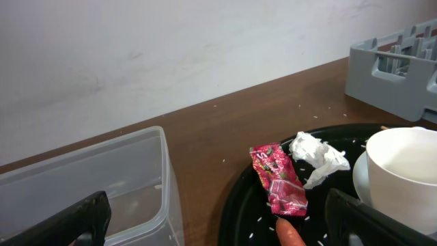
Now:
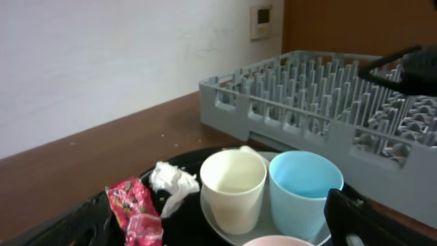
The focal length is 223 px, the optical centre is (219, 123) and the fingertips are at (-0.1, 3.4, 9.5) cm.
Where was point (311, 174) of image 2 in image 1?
out of view
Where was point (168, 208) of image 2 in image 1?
[314, 180]
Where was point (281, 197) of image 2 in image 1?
out of view
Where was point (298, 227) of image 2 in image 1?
out of view
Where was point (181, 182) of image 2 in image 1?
[328, 157]
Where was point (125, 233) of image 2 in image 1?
[268, 194]
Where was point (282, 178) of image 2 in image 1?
out of view
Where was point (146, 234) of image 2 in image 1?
[290, 200]
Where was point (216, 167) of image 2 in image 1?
[388, 146]
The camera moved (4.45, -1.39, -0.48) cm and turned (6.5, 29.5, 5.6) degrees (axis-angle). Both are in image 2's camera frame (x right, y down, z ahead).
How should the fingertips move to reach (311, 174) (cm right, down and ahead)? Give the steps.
Same point in image 1: out of view, so can't triangulate
Estimated depth: about 27.3 cm
Right of the camera = (x - centre x) * depth / focal length = (311 - 219) * 27.3 / 223 = 11.3 cm
Down from the camera = (y - centre y) * depth / focal length = (174 - 123) * 27.3 / 223 = 6.2 cm
Offset = (right, down, depth) - fingertips = (11.3, 6.2, 27.3) - (-0.1, 3.4, 9.5) = (11.4, 2.8, 17.8) cm
If I closed now, would that point be between the fingertips? no
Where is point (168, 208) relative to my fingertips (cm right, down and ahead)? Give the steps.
Same point in image 1: (314, 180)
Lens distortion: small
Without the rotation = (314, 180) rotated by (-6.5, -29.5, -5.6) degrees = (201, 199)
Disparity in x = 201 - 168 = 33 px
Pixels from centre = 201 - 219 = -18 px
Depth = (focal length * move right - pixels from centre * move ahead) / disparity = (223 * 4.45 - (-18) * (-0.48)) / 33 = (992.35 - 8.64) / 33 = 983.71 / 33 = 29.8 cm
Right of the camera: about -6.7 cm
Down from the camera: about 11.5 cm
Offset = (right, down, depth) - fingertips = (-6.7, 11.5, 29.8) - (-0.1, 3.4, 9.5) = (-6.6, 8.1, 20.3) cm
If I closed now, would that point be between the fingertips? no
